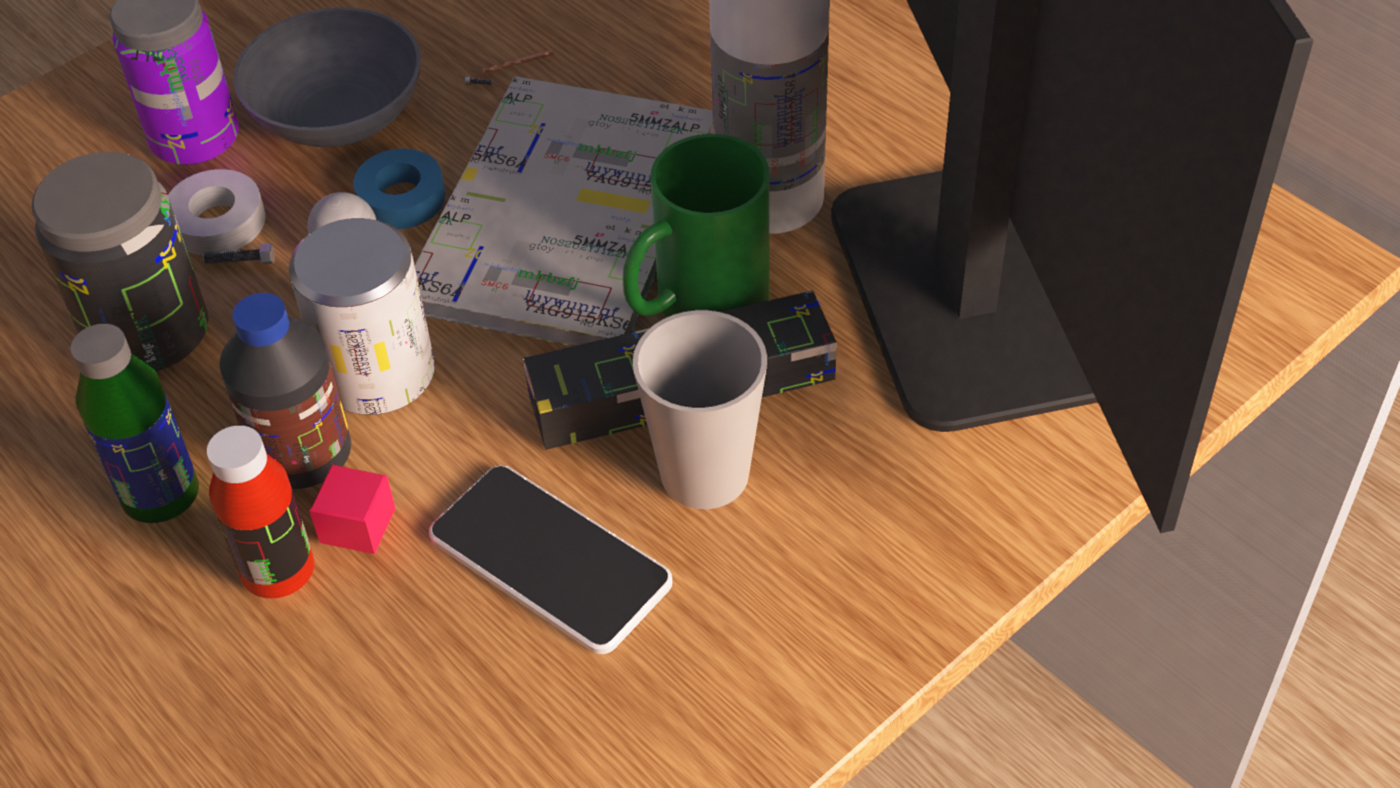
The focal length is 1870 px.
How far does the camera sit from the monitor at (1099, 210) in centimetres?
99.8 cm
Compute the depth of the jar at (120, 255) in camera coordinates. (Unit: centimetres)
113.3 cm
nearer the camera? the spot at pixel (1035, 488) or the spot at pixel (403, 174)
the spot at pixel (1035, 488)
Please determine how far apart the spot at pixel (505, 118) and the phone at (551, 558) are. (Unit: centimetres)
38.3 cm
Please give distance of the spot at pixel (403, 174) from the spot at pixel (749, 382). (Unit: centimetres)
35.3 cm
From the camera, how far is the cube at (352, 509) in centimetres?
109.9 cm
